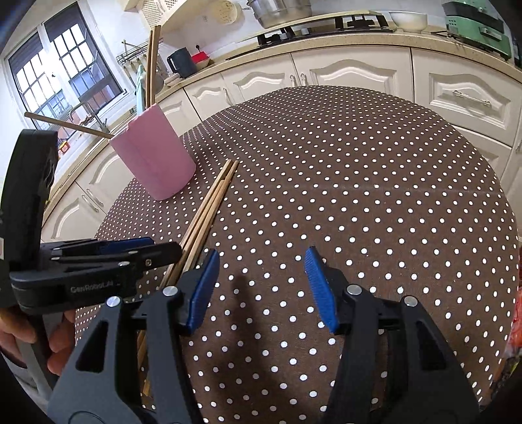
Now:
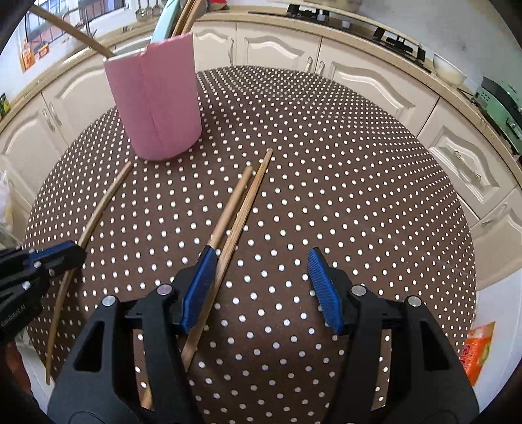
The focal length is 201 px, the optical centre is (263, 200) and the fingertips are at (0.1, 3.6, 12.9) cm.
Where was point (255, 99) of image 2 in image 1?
[241, 128]
